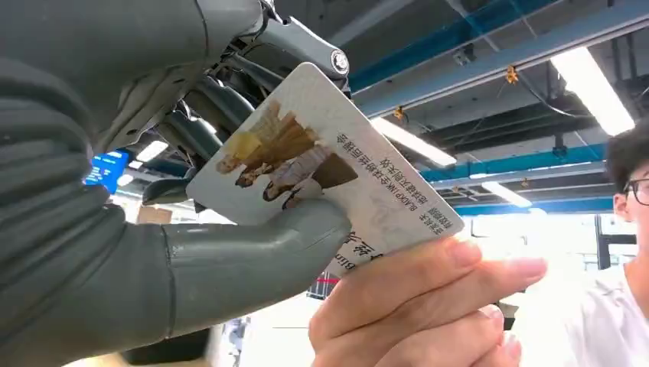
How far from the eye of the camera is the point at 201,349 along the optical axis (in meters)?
0.913

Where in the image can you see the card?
(321,164)
